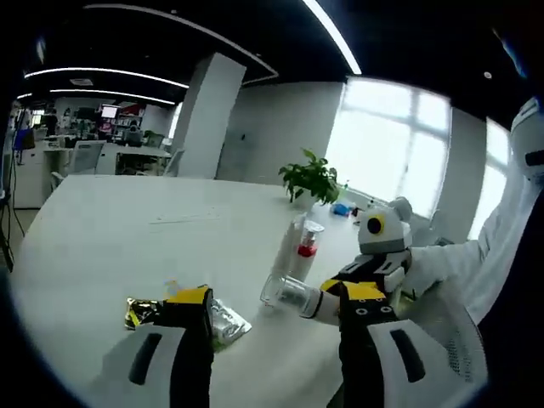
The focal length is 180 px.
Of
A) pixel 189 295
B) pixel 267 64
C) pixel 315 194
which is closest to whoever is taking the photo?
pixel 189 295

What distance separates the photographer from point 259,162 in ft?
11.089

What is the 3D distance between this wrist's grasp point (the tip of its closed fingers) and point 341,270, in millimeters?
141

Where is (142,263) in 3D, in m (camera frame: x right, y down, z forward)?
(-0.275, 0.123, 0.280)

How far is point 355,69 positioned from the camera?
1797 millimetres

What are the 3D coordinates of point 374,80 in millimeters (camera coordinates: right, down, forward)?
(1556, -1945, 2030)

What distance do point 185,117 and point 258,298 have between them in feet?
10.467

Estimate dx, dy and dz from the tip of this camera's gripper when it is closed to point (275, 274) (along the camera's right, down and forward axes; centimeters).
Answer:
(0.2, 5.3, 12.4)

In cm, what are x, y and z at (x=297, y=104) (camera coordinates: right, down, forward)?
(38.0, -179.3, 288.9)

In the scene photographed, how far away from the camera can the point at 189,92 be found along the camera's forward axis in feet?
8.531

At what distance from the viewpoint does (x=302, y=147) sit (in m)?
2.839

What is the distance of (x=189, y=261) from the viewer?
1.152 ft

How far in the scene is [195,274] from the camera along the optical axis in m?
0.320

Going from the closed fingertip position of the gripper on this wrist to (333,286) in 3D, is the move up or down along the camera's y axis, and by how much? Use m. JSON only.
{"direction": "down", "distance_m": 0.044}

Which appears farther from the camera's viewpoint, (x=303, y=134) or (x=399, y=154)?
(x=303, y=134)

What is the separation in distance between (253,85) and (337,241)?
417.2 centimetres

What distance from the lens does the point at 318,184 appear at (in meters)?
1.039

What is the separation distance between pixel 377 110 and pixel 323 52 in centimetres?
129.3

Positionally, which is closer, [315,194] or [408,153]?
[315,194]

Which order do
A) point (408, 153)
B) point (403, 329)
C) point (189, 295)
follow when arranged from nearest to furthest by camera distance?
point (403, 329)
point (189, 295)
point (408, 153)

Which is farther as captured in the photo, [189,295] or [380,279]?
[380,279]

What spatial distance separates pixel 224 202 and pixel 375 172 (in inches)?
85.03

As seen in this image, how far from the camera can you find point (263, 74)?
320.3 cm

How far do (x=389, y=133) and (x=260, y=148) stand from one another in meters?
2.328

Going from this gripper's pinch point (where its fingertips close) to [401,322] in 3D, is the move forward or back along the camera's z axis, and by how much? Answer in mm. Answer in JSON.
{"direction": "back", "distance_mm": 72}

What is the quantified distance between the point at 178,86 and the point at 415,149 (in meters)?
6.228

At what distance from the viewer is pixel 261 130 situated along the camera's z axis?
3370 mm
